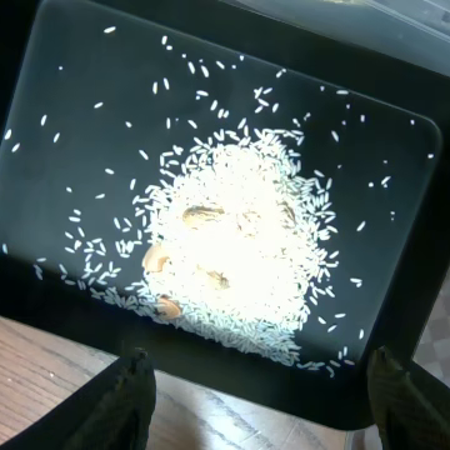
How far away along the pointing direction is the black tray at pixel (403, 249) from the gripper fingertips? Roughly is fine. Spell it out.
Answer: Fourteen centimetres
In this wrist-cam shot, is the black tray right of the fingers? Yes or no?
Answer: Yes
